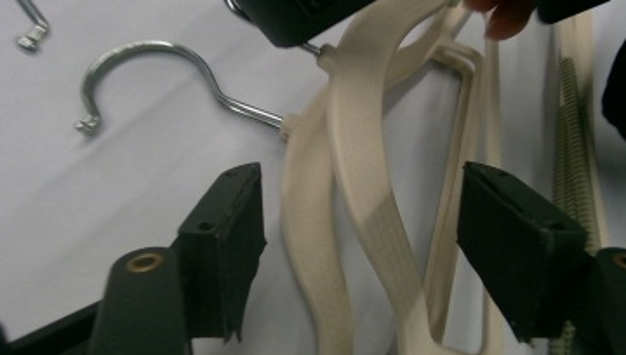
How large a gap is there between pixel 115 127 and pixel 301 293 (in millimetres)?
92

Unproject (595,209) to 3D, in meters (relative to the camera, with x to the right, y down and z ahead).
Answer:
(0.122, 0.014, 0.159)

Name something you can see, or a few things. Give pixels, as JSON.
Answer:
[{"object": "hangers", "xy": [362, 188]}]

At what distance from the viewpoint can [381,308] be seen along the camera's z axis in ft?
0.43

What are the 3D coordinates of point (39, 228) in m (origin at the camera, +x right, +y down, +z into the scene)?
(-0.088, 0.016, 0.123)

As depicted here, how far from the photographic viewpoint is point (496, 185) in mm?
83

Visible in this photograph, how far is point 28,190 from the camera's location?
0.418ft

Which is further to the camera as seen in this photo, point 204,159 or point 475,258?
point 204,159

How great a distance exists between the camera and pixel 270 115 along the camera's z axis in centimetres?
15.5

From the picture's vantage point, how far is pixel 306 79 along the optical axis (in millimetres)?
169

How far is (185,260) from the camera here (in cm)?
6.9

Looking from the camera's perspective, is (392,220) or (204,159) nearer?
(392,220)

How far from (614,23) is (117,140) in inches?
11.57

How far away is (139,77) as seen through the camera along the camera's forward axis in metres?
0.15

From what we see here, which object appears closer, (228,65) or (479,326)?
(479,326)

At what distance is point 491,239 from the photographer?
0.08 m

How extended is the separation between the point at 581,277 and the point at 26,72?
0.610 ft
